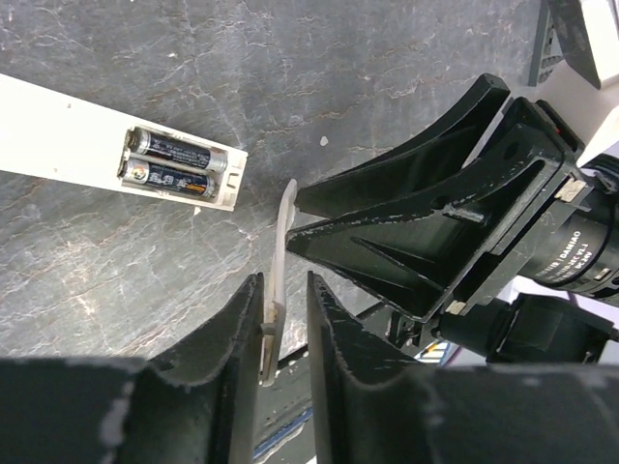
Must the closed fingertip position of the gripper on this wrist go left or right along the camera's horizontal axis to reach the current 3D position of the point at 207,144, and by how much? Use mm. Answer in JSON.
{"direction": "left", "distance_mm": 36}

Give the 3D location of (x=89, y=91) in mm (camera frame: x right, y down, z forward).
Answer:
(-87, -55, 159)

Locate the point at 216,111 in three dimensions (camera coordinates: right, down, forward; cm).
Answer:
(-4.6, -5.9, 20.3)

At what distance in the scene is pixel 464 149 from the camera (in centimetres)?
21.9

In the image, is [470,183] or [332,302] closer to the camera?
[332,302]

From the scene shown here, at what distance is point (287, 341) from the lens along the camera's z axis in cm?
29.6

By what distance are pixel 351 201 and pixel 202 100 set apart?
0.098 metres

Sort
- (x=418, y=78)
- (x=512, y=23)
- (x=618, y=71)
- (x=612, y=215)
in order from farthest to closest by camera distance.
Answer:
1. (x=512, y=23)
2. (x=418, y=78)
3. (x=612, y=215)
4. (x=618, y=71)

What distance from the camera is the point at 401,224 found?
192 millimetres

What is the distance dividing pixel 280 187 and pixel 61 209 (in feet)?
0.397

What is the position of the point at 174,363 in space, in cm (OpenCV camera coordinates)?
(-2.4, 2.3, 7.2)

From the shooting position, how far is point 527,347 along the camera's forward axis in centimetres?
37.6

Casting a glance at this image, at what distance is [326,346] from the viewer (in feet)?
0.282

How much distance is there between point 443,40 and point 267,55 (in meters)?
0.186

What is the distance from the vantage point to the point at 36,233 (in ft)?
0.520

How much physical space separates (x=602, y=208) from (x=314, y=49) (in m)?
0.167

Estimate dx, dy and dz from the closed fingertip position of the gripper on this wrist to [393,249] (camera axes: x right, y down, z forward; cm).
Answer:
(4.9, -1.1, 5.4)

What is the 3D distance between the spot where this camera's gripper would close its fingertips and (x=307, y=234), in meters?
0.062

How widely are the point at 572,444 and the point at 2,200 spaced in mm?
178

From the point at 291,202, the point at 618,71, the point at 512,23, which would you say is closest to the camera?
the point at 618,71

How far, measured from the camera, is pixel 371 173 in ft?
0.751

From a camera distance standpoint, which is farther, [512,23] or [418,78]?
[512,23]

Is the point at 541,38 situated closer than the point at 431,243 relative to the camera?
No

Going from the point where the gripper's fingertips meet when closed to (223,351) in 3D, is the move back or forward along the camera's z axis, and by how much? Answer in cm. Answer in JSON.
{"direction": "back", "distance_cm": 6.7}

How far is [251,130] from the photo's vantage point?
0.730 ft

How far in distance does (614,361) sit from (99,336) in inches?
15.45

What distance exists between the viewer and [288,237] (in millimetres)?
213
